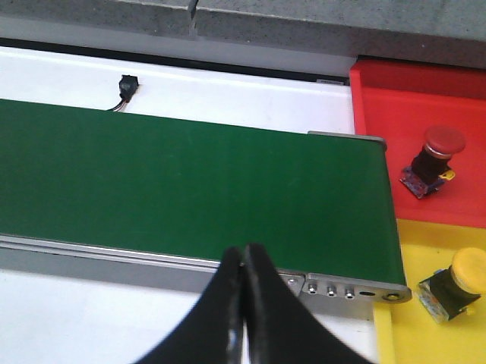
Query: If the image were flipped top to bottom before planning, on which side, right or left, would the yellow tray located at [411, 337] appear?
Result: right
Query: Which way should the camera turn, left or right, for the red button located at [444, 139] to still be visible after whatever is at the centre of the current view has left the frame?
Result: right
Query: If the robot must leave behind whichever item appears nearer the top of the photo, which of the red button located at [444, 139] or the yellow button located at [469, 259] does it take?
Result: the yellow button
